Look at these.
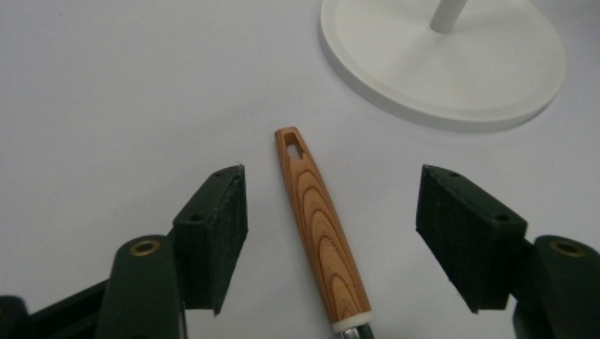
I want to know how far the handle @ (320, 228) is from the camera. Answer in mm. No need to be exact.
155 millimetres

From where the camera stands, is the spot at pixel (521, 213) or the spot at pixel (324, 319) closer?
The spot at pixel (324, 319)

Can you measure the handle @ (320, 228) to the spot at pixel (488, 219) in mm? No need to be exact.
92 millimetres

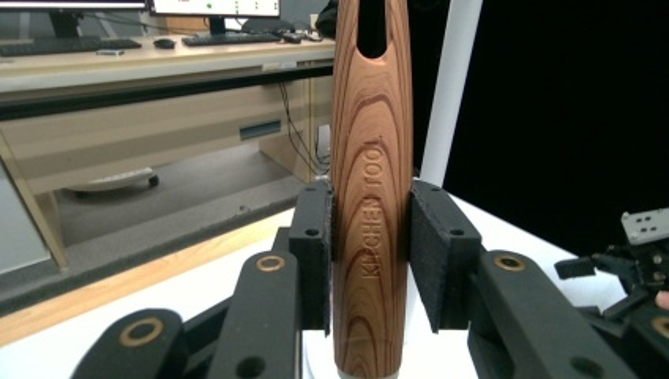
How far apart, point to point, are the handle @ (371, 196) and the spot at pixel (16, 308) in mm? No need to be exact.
1611 millimetres

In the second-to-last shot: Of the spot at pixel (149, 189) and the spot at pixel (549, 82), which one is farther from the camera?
The spot at pixel (549, 82)

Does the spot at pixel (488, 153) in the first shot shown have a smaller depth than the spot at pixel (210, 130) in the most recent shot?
Yes

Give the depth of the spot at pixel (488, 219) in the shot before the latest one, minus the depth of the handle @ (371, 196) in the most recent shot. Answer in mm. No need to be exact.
-25 millimetres

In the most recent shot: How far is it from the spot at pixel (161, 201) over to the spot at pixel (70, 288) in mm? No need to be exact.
607 millimetres

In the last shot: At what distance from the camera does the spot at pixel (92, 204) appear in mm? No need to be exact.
1735 millimetres

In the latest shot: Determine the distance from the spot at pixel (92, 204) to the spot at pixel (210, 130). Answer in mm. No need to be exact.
806 millimetres

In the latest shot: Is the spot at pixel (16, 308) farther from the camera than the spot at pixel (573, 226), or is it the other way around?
The spot at pixel (16, 308)

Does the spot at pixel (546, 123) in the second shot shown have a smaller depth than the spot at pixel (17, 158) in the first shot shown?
No

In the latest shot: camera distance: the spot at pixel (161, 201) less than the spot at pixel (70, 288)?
No

